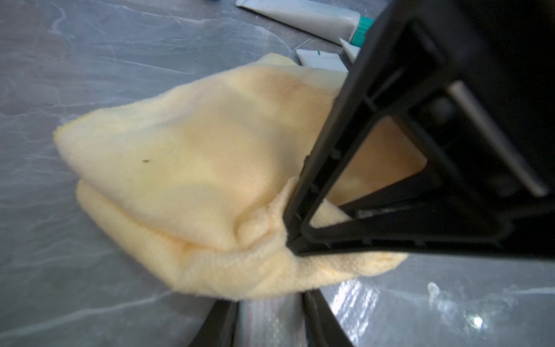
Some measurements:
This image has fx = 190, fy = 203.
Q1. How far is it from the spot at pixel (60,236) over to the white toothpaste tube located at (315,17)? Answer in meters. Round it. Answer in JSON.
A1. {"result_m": 0.28}

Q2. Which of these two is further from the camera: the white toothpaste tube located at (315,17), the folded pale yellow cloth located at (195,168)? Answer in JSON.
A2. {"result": "white toothpaste tube"}

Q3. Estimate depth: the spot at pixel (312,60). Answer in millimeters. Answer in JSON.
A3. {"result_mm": 197}

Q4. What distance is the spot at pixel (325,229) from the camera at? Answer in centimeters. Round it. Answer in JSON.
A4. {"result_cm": 8}

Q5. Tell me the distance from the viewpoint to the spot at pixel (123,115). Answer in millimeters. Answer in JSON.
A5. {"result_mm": 104}

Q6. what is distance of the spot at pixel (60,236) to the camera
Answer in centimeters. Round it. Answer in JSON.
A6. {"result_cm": 9}

